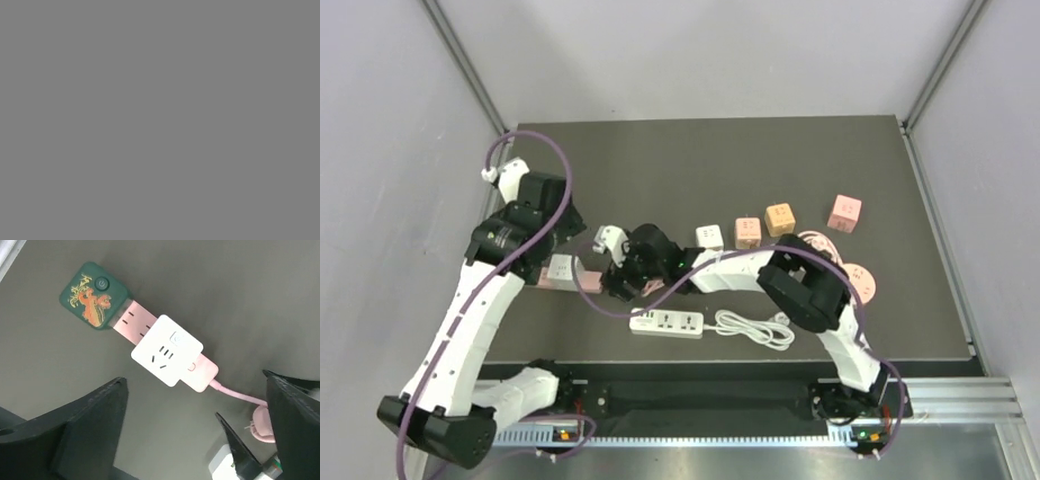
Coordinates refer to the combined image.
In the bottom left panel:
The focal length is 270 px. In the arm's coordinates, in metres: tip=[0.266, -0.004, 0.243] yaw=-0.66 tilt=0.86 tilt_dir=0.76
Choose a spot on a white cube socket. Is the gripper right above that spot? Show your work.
White cube socket: at (167, 350)
Where the gripper would land: (175, 362)
Gap right in the image: about -0.009 m
Gap up in the image: about 0.013 m
Image right, in the arm's axes = (cos(yaw), sin(yaw)) = (cos(-0.66), sin(-0.66)) = (0.790, -0.613)
Image up, in the arm's axes = (-sin(yaw), cos(yaw)) = (0.613, 0.790)
Move = gap right * image right + gap up * image up = -0.009 * (0.790, -0.613) + 0.013 * (0.613, 0.790) = (0.001, 0.016) m
New position = tip + move = (0.266, -0.004) + (0.001, 0.016) = (0.267, 0.012) m
Distance to move = sqrt(0.001^2 + 0.016^2) = 0.016 m
Lined up (within 0.02 m)? 0.016 < 0.02, so yes
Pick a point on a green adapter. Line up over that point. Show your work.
Green adapter: at (94, 296)
Where the gripper would land: (175, 362)
Gap right in the image: about -0.085 m
Gap up in the image: about 0.071 m
Image right, in the arm's axes = (cos(yaw), sin(yaw)) = (cos(-0.66), sin(-0.66)) = (0.790, -0.613)
Image up, in the arm's axes = (-sin(yaw), cos(yaw)) = (0.613, 0.790)
Move = gap right * image right + gap up * image up = -0.085 * (0.790, -0.613) + 0.071 * (0.613, 0.790) = (-0.024, 0.108) m
New position = tip + move = (0.266, -0.004) + (-0.024, 0.108) = (0.242, 0.104) m
Distance to move = sqrt((-0.024)^2 + 0.108^2) = 0.111 m
Lined up before moving (within 0.02 m)? 0.111 >= 0.02, so no
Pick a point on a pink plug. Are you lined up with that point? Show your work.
Pink plug: at (262, 421)
Where the gripper would land: (175, 362)
Gap right in the image: about 0.117 m
Gap up in the image: about -0.084 m
Image right, in the arm's axes = (cos(yaw), sin(yaw)) = (cos(-0.66), sin(-0.66)) = (0.790, -0.613)
Image up, in the arm's axes = (-sin(yaw), cos(yaw)) = (0.613, 0.790)
Move = gap right * image right + gap up * image up = 0.117 * (0.790, -0.613) + (-0.084) * (0.613, 0.790) = (0.041, -0.138) m
New position = tip + move = (0.266, -0.004) + (0.041, -0.138) = (0.307, -0.142) m
Distance to move = sqrt(0.041^2 + (-0.138)^2) = 0.144 m
Lined up (within 0.02 m)? 0.144 >= 0.02, so no
